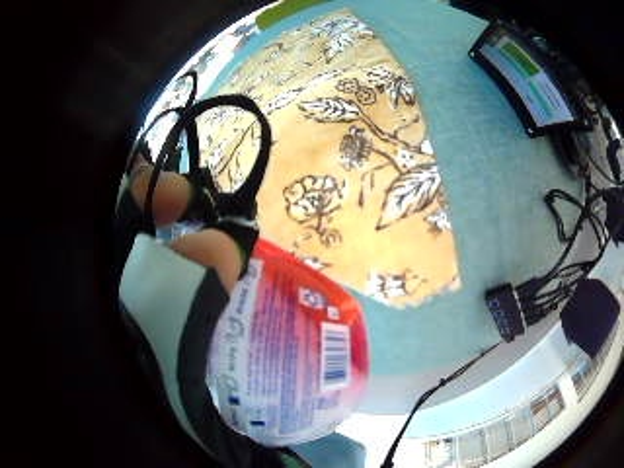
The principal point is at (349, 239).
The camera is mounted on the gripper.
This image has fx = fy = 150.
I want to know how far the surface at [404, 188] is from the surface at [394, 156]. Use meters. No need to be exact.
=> About 0.03 m apart.
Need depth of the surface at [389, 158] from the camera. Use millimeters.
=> It's roughly 115 mm from the lens.
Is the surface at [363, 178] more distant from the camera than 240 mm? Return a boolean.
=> false
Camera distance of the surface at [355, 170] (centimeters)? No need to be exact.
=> It's 12 cm away.
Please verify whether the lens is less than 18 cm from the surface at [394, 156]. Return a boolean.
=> true
